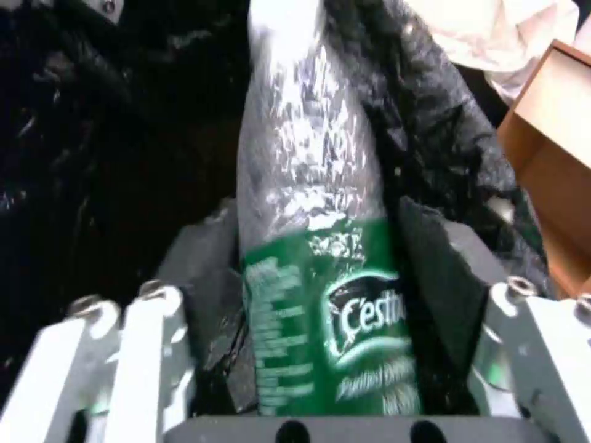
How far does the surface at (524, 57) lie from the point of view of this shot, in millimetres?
778 mm.
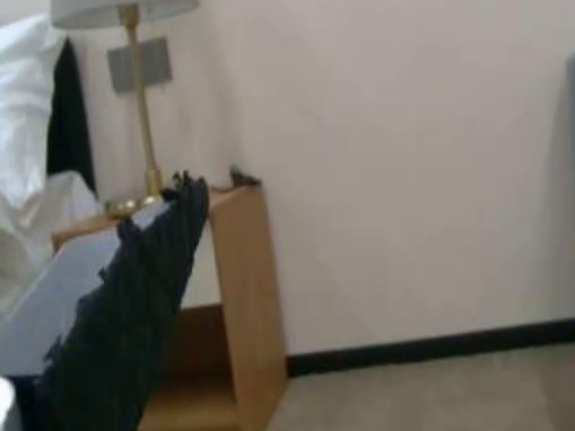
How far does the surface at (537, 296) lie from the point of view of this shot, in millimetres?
1364 mm.
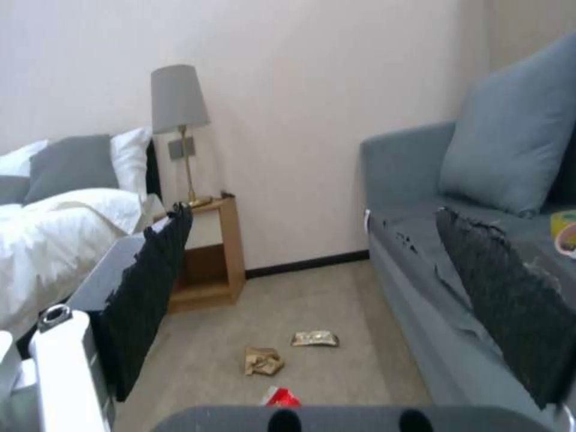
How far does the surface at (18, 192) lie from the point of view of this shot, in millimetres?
1474 mm.
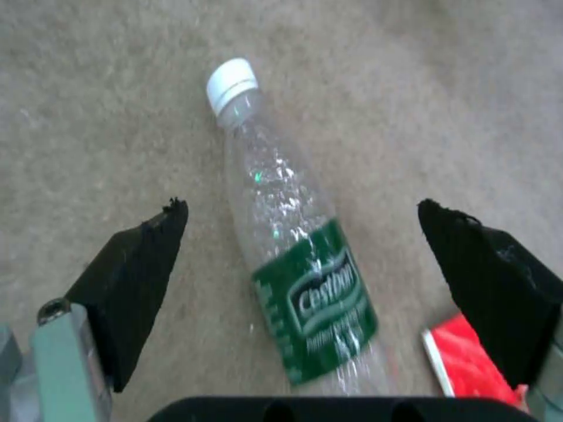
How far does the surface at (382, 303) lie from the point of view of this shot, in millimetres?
233 mm.
